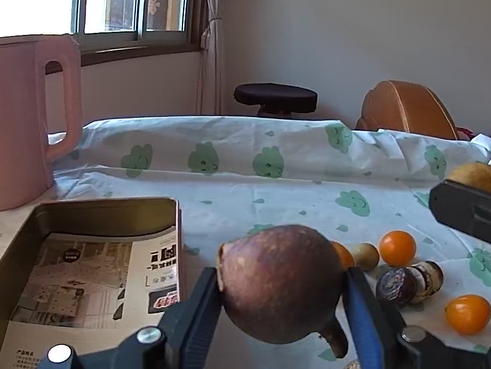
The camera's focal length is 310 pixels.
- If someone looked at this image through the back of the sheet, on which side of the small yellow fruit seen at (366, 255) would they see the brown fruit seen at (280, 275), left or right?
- right
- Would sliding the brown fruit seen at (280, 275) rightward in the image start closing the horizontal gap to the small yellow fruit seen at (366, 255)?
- yes
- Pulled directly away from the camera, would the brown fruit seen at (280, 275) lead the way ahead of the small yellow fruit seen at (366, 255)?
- no
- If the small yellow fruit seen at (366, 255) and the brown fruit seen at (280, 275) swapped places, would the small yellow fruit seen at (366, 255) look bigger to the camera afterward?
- yes
